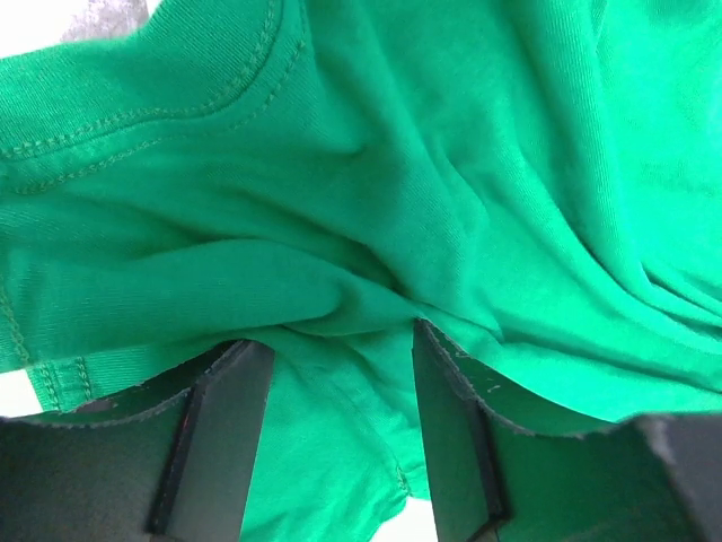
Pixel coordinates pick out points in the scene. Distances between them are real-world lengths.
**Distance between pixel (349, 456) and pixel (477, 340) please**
7.7cm

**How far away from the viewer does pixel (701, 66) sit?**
17.1cm

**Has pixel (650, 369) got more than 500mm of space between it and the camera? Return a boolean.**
false

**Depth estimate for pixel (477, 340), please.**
18.9cm

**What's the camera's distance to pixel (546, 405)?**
7.8cm

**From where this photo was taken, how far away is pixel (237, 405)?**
11.0cm

